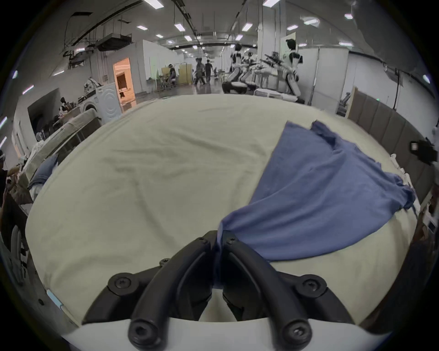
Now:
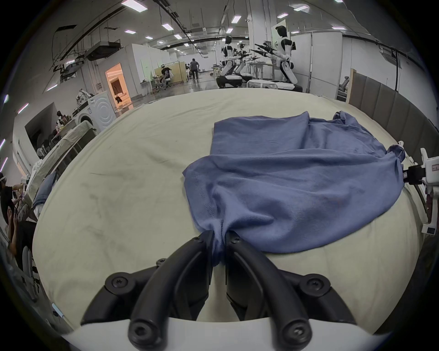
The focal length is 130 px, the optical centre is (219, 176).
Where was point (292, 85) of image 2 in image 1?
[295, 97]
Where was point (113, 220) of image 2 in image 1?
[153, 191]
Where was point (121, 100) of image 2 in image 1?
[123, 95]
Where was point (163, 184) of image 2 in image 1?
[208, 163]
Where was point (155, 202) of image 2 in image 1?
[202, 175]
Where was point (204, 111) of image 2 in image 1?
[225, 112]
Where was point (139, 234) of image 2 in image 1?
[190, 201]
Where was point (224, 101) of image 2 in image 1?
[241, 105]
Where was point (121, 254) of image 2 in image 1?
[168, 221]
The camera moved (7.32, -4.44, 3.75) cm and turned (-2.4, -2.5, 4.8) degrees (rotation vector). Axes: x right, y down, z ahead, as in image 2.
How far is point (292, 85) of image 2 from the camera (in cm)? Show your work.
Match in image 1: (295, 97)
Lens distortion: too large to triangulate
Depth ≈ 177.1 cm
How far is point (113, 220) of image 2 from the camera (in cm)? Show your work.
Match in image 1: (153, 191)
Lens distortion: too large to triangulate
Depth ≈ 14.8 cm
